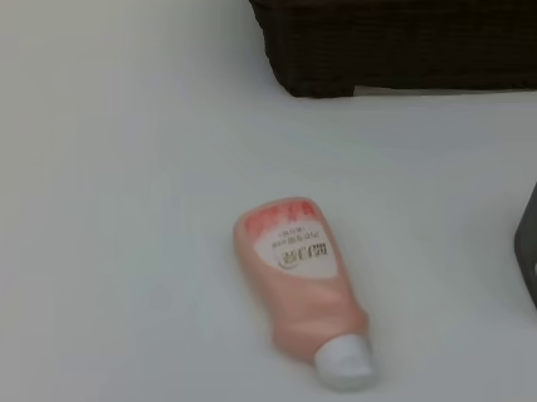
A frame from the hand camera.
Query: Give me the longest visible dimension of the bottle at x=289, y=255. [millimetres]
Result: 116 millimetres
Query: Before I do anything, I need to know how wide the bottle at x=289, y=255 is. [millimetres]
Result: 46 millimetres
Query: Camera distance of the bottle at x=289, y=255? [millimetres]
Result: 413 millimetres
